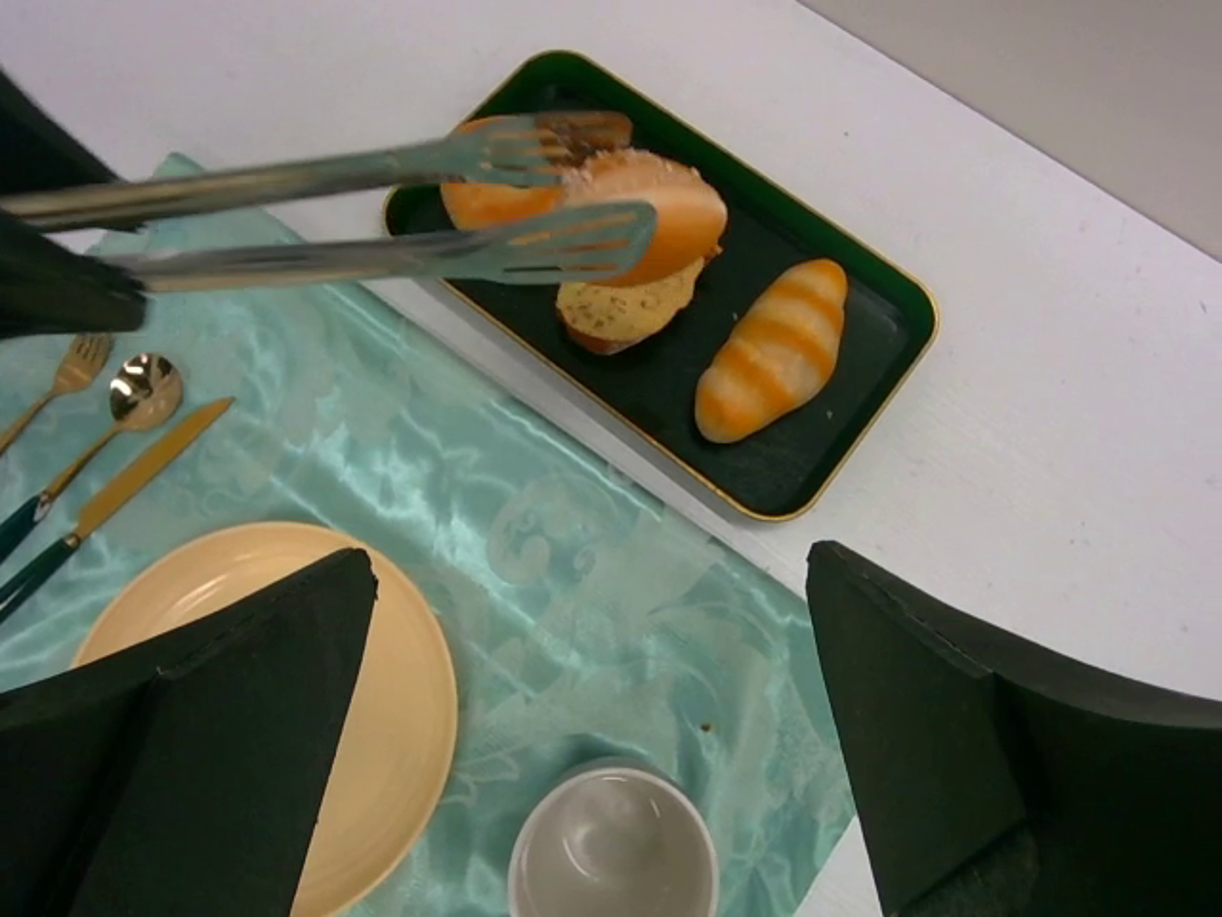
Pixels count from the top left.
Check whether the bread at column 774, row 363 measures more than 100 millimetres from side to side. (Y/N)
N.
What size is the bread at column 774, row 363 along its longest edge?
130 millimetres.
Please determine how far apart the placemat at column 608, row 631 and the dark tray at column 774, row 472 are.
131 millimetres.
